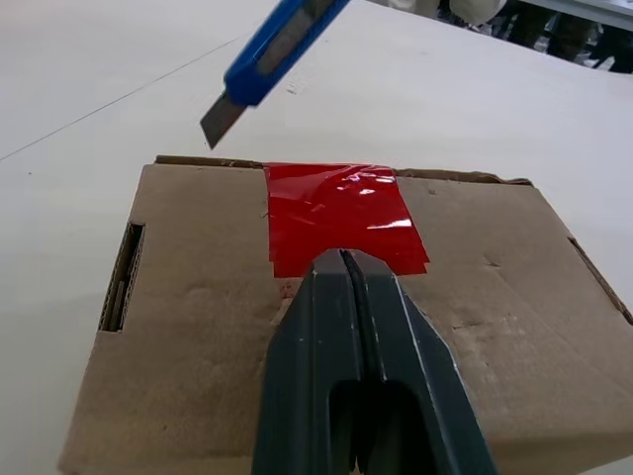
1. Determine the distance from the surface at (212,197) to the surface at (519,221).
0.103 metres
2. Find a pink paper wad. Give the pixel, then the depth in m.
can't see any pink paper wad
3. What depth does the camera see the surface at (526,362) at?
0.095 metres
